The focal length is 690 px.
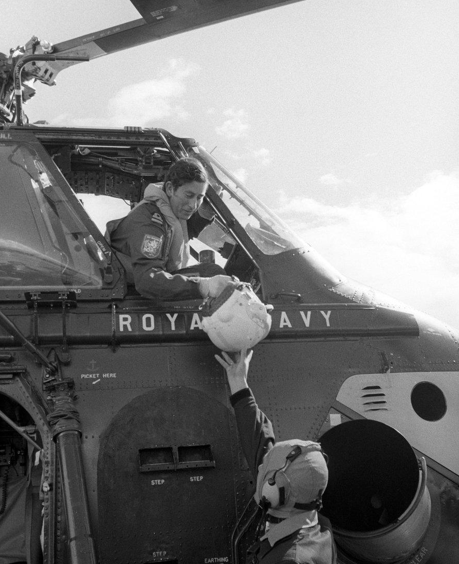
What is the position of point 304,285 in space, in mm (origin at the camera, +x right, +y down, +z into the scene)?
(483, 25, 4495)

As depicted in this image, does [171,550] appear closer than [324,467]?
No

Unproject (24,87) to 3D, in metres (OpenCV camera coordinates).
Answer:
(-1.90, -1.80, 6.39)

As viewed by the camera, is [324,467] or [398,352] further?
[398,352]

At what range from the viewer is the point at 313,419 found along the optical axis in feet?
13.3

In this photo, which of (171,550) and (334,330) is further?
(334,330)

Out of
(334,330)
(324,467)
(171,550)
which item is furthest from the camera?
(334,330)

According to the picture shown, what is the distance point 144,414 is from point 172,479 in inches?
15.1

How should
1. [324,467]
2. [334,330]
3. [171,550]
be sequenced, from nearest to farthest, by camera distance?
[324,467] < [171,550] < [334,330]

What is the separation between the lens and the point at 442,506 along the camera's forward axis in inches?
155

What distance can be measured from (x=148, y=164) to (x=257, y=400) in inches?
79.9

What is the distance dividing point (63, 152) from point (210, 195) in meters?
1.17

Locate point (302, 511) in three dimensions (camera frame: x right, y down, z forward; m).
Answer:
(0.29, 0.92, 2.78)

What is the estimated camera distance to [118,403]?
384 centimetres

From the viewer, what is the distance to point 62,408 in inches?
143

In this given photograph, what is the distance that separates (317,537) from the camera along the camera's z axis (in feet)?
9.08

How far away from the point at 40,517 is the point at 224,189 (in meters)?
2.47

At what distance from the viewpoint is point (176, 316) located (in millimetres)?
4071

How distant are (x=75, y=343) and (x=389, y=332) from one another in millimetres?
1935

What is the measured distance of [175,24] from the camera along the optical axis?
19.1ft

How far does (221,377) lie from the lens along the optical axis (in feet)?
13.3

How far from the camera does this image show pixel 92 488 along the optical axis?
3610 mm

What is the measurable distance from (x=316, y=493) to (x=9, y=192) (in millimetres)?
2895
